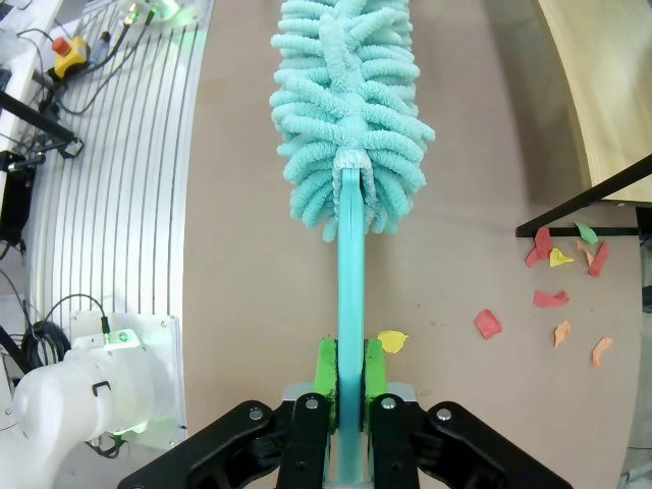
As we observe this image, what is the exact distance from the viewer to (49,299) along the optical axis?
1.979 ft

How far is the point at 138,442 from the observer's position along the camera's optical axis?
1.796 feet

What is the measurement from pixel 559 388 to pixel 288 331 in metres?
0.335

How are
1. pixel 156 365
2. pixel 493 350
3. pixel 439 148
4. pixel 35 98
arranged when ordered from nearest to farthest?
pixel 493 350 → pixel 439 148 → pixel 156 365 → pixel 35 98

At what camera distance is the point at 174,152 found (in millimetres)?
604

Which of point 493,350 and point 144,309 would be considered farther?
point 144,309

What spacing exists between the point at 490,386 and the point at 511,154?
27.5 centimetres

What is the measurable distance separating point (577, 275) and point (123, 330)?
68.0 centimetres

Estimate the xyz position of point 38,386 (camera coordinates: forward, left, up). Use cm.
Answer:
(32.4, 34.3, -16.1)

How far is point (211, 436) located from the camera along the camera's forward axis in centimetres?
8.9

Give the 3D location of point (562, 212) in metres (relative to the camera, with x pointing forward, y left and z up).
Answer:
(0.271, -0.207, 0.035)

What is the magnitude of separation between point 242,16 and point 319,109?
1.524 feet

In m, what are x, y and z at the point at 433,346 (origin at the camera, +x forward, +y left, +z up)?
(0.383, -0.120, -0.104)

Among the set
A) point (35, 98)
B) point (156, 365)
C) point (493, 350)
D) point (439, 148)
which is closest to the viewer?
point (493, 350)

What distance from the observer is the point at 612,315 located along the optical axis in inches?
14.07

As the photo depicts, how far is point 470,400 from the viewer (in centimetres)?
37.0

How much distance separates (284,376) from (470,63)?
0.456 metres

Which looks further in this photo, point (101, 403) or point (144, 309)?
point (144, 309)

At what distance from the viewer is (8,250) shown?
2.026 ft

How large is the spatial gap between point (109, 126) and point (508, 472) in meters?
0.799

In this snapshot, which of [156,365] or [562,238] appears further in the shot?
[156,365]

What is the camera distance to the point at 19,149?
0.579m

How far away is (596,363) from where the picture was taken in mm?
353
